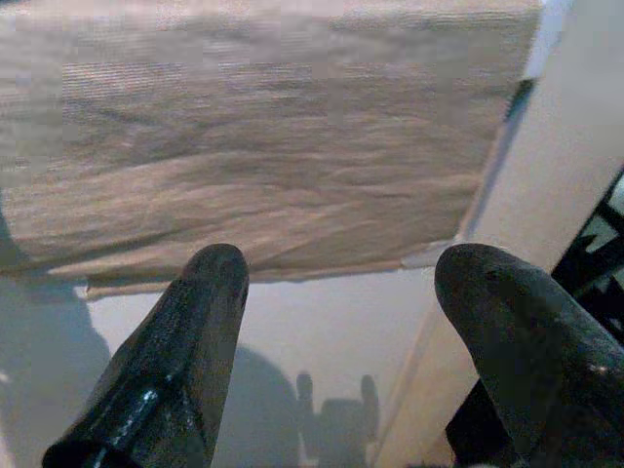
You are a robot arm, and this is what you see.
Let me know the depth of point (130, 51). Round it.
18 cm

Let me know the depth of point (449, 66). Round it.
21 cm

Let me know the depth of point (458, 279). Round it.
9 cm

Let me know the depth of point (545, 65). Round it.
22 cm

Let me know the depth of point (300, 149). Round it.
23 cm

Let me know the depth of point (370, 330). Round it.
39 cm

